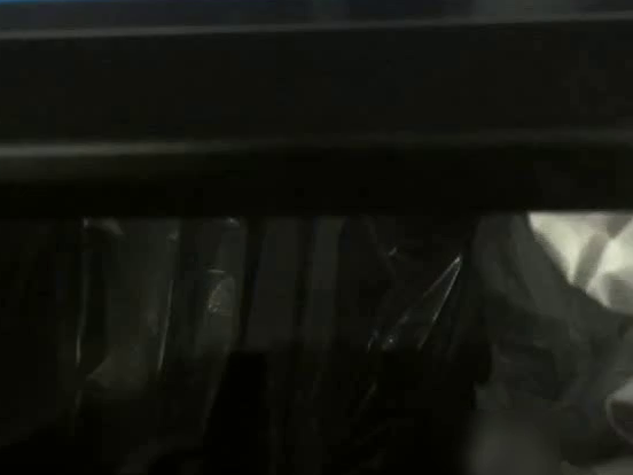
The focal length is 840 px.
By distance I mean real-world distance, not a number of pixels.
**How much is the distance from point [233, 143] to point [560, 172]?**
4.6 centimeters

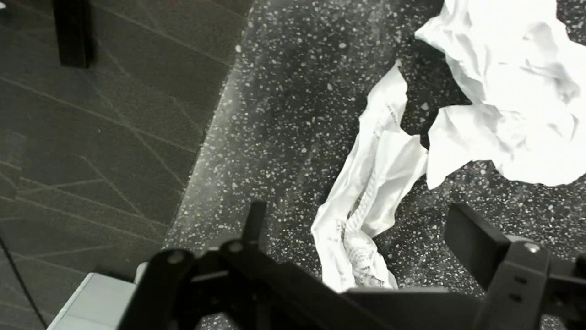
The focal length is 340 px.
**How much is the distance from point [54, 186] to the long creased scrap at [366, 178]?**
123.4 centimeters

